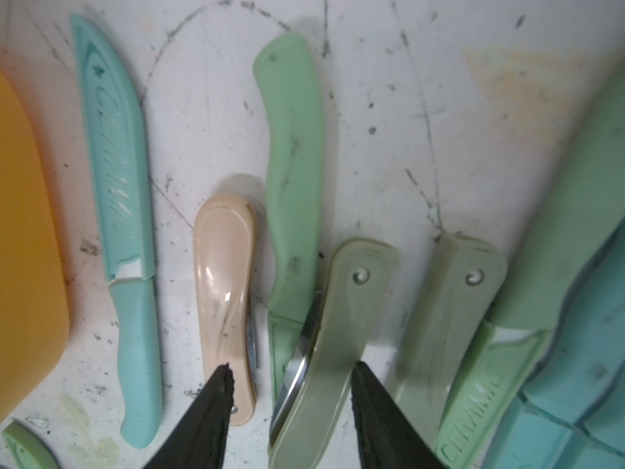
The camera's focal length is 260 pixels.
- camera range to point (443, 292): 9.2 centimeters
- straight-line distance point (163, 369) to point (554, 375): 15.9 centimeters
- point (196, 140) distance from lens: 8.9 centimeters
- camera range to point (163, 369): 12.0 centimeters
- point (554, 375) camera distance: 10.3 centimeters
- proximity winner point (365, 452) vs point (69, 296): point (365, 452)
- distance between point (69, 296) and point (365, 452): 13.5 centimeters
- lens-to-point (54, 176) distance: 9.4 centimeters
